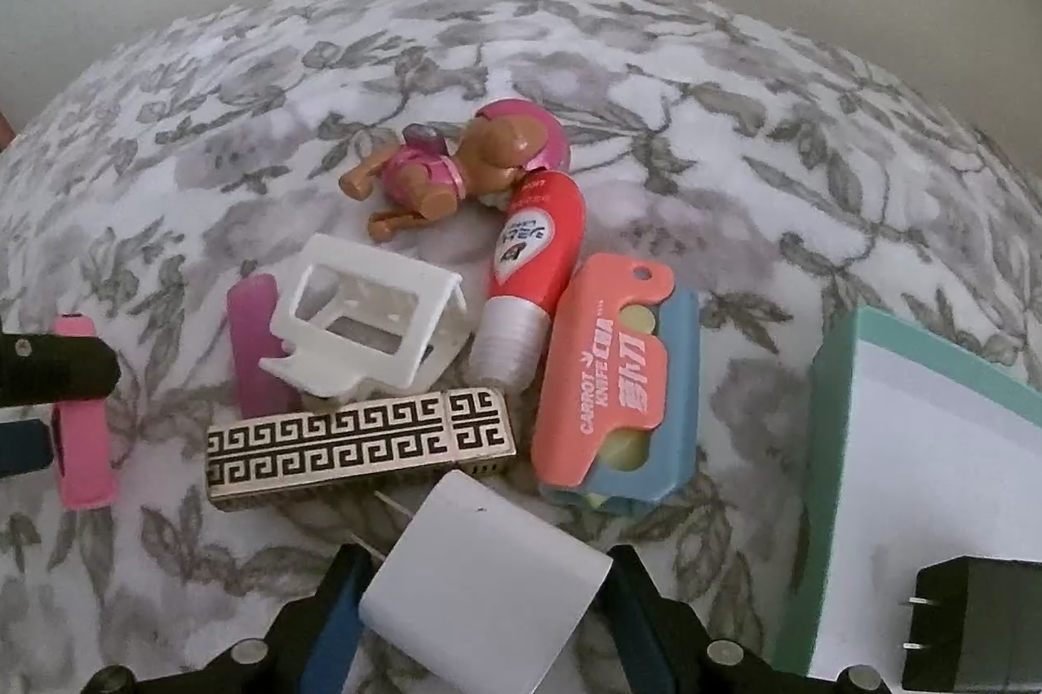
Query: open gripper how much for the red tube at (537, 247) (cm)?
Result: 2.2 cm
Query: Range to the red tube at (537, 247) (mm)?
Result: 138 mm
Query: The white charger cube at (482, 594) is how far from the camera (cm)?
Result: 9.9 cm
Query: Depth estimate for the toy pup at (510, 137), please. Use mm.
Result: 141 mm
